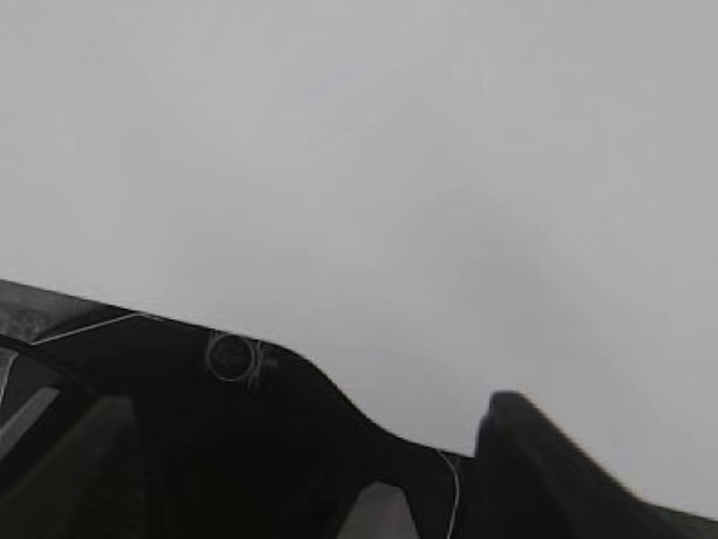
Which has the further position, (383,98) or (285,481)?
(285,481)

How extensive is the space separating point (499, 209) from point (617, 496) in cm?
25.3

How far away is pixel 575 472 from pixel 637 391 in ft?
0.82

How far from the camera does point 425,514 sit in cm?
95.9

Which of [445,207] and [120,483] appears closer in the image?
[120,483]

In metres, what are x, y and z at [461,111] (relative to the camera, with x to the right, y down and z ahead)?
(0.039, -0.061, 0.342)

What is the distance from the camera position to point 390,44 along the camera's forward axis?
0.34 metres

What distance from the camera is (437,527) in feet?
3.14

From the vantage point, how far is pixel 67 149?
1.198 ft

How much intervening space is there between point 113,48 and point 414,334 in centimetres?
17.0

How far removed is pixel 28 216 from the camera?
368mm

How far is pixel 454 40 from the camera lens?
0.34 metres

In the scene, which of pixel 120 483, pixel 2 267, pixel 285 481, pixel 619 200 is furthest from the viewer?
pixel 285 481

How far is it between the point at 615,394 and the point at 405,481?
65.3 centimetres

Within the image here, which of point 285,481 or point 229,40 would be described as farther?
point 285,481

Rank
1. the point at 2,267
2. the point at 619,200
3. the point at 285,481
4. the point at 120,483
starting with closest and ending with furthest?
the point at 120,483, the point at 619,200, the point at 2,267, the point at 285,481

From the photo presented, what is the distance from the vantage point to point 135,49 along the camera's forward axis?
0.36 m

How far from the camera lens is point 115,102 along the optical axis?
36.2 centimetres

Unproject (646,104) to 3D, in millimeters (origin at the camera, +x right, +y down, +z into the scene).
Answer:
(105, -61, 332)

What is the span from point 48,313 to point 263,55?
933 mm

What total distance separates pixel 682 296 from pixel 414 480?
0.67m

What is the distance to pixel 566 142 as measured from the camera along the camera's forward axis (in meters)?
0.34

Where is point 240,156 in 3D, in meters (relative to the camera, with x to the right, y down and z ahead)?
(-0.048, -0.045, 0.355)
